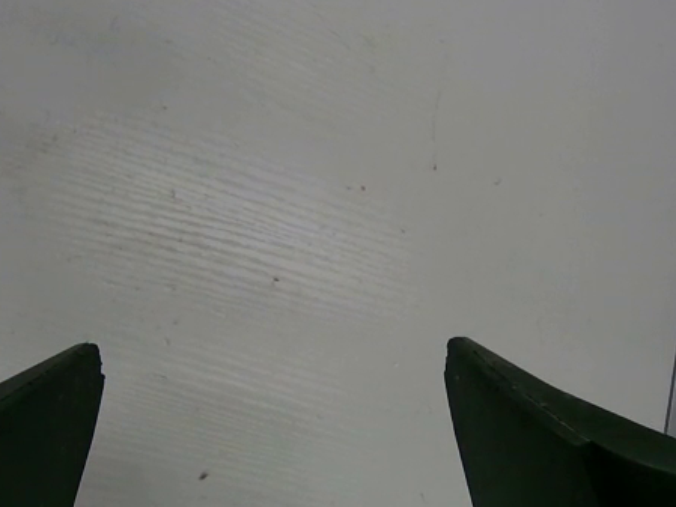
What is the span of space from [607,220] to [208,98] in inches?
8.89

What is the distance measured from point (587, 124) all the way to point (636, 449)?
29.6cm

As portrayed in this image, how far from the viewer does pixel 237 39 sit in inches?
10.36

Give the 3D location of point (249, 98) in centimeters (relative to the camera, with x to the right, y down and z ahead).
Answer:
(-3.9, -6.8, 26.2)

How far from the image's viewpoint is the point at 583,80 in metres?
0.343

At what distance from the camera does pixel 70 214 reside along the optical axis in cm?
22.7

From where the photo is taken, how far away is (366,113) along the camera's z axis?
11.23 inches

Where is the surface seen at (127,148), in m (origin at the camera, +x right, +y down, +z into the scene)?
(-0.086, -0.043, 0.238)

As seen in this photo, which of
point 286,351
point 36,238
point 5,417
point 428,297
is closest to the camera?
point 5,417

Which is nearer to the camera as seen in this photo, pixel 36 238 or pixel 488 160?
pixel 36 238

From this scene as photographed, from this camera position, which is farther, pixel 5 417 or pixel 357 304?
pixel 357 304

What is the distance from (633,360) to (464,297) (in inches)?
4.48

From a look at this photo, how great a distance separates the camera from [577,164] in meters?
0.335

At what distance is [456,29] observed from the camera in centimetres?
31.2

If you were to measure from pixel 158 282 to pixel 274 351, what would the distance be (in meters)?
0.057

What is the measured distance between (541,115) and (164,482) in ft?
0.858

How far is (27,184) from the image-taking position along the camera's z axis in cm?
22.2

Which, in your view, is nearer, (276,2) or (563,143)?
(276,2)

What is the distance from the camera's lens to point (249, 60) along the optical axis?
0.264m

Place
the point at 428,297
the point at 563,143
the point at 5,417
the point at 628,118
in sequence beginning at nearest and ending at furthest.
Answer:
1. the point at 5,417
2. the point at 428,297
3. the point at 563,143
4. the point at 628,118

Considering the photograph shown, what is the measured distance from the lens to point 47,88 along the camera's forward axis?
229mm

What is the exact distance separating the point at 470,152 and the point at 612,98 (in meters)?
0.105

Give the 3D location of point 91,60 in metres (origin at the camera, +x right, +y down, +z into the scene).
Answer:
(-0.100, -0.078, 0.237)
